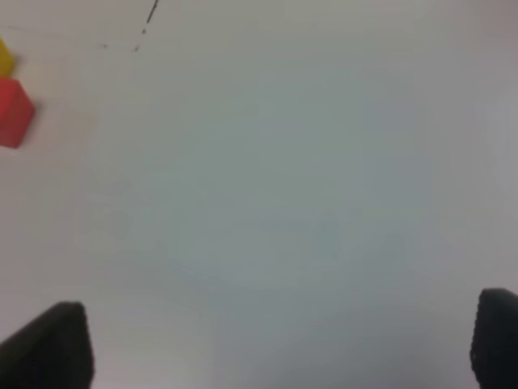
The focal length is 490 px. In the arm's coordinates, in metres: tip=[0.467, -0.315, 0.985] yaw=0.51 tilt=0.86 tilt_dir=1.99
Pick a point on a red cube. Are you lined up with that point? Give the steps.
Red cube: pixel (14, 112)
Going straight down, the gripper lands: below the image
Gap right in the image ≈ -0.162 m
Gap up in the image ≈ 0.188 m
Image right, in the arm's axes = (cos(yaw), sin(yaw)) = (cos(0.51), sin(0.51)) = (0.873, 0.488)
Image up, in the arm's axes = (-sin(yaw), cos(yaw)) = (-0.488, 0.873)
Move = gap right · image right + gap up · image up = -0.162 · (0.873, 0.488) + 0.188 · (-0.488, 0.873) = (-0.233, 0.085) m
New position = tip + move = (0.467, -0.315) + (-0.233, 0.085) = (0.234, -0.230) m
Length of the move = √((-0.233)² + 0.085²) = 0.248 m
Lined up (within 0.02 m)? 0.248 ≥ 0.02, so no
